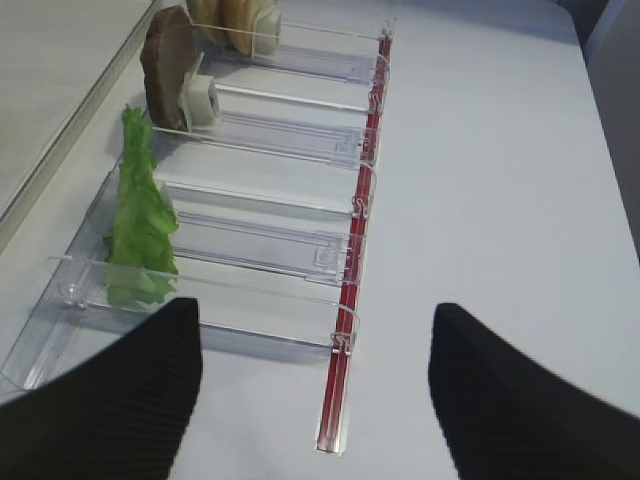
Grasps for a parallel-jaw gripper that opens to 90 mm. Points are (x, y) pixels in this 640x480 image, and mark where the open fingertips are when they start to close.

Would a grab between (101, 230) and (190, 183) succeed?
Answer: Yes

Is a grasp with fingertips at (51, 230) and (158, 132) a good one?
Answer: No

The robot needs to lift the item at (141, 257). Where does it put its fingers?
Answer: [[101, 186], [195, 206]]

